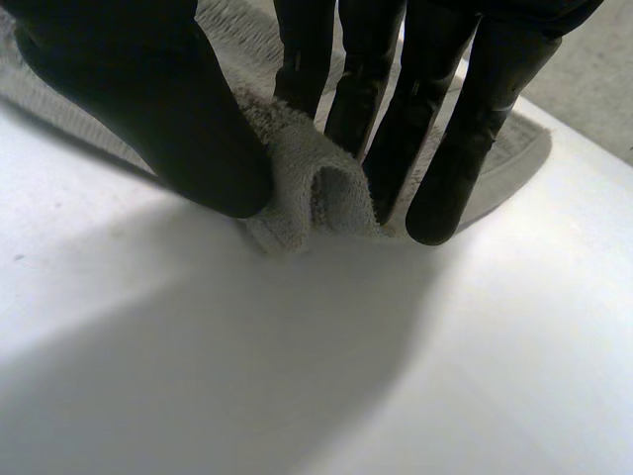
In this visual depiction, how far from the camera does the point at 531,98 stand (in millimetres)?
546

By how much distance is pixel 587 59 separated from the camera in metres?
0.497

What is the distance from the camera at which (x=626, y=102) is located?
1.599ft

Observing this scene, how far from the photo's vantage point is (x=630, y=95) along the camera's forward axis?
48.3 centimetres

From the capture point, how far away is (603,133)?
51.1cm

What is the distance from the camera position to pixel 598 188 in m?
0.421

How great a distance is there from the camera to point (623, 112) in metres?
0.492

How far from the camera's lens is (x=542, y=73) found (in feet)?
1.739
